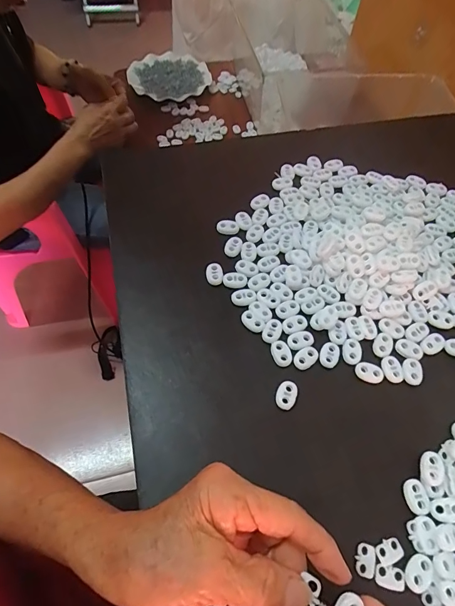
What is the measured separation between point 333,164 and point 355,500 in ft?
1.128

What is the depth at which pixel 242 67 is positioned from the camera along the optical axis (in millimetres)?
931

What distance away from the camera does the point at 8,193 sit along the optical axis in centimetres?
65.9

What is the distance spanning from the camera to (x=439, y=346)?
0.326 m

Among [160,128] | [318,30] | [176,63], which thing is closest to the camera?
[160,128]

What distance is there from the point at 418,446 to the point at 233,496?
16.5 cm

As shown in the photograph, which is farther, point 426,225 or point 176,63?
point 176,63

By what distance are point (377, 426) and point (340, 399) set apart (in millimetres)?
32

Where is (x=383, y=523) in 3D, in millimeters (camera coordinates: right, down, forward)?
(107, 151, 259)

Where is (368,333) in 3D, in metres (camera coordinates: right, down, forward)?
(0.122, 0.027, 0.328)

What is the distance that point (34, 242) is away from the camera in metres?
0.879

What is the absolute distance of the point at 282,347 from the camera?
0.319 metres

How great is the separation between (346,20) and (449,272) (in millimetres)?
1051

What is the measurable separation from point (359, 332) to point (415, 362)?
50mm

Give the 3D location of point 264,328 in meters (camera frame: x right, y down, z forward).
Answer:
(0.032, 0.022, 0.327)

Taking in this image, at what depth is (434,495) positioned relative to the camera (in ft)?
0.869

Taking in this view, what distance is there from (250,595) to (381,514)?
12.4 cm

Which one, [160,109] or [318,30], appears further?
[318,30]

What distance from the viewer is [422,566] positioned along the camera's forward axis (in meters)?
0.245

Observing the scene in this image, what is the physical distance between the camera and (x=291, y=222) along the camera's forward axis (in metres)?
0.388

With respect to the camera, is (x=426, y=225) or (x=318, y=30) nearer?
(x=426, y=225)

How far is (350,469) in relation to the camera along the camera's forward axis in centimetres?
27.6

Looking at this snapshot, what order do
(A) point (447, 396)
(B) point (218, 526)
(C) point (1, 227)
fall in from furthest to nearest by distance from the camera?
(C) point (1, 227)
(A) point (447, 396)
(B) point (218, 526)
